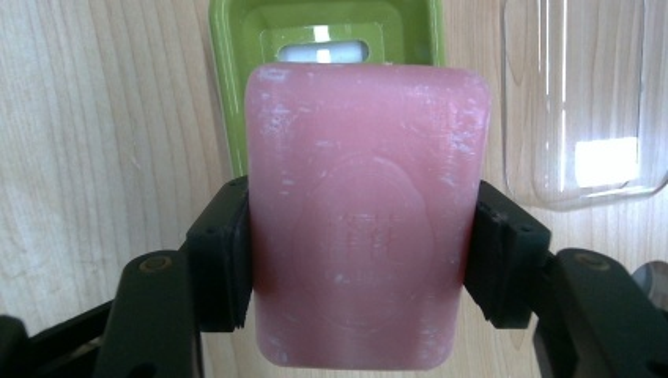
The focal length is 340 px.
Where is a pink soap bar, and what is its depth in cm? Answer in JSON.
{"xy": [367, 133], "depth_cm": 6.7}
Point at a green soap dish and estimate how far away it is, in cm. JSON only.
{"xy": [377, 32], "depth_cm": 16.1}
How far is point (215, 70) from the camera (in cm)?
16.1
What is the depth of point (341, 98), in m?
0.065
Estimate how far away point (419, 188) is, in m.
0.070
